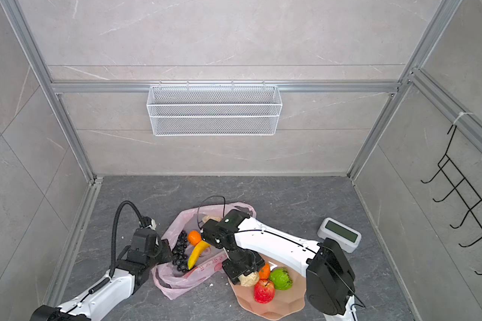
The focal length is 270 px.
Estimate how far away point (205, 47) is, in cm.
85.2
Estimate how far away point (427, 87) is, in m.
0.824
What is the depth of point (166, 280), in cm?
83.1
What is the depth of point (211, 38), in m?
0.828
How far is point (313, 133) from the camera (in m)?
1.103
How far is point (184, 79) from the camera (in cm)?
93.1
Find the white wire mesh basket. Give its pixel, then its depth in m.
(171, 113), 0.901 m
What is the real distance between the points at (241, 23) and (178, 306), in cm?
87.5
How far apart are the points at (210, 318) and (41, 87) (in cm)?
92.6
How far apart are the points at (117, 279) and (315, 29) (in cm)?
87.7
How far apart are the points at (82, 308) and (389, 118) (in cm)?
114.7
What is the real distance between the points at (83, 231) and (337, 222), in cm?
96.7
